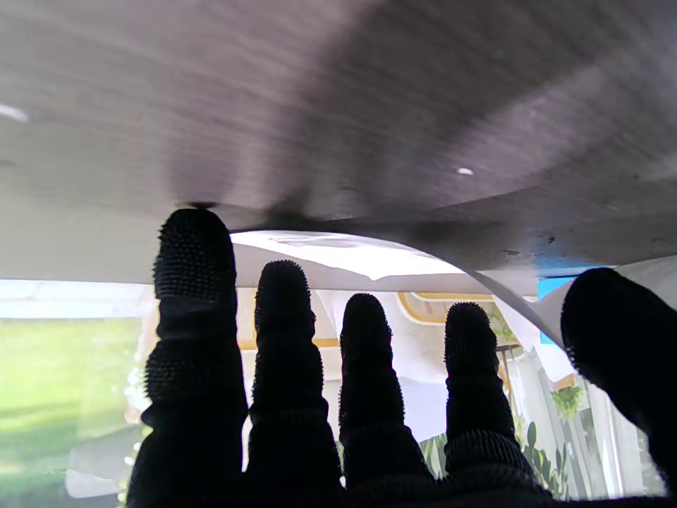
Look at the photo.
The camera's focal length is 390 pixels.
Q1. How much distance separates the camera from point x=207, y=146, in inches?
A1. 2.5 in

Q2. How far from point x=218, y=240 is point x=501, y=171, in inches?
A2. 2.5 in

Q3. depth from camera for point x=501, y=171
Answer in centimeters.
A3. 7.4 cm

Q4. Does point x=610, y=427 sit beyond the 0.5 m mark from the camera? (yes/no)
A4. yes

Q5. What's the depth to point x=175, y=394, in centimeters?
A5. 8.5 cm

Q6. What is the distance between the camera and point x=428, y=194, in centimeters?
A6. 9.0 cm

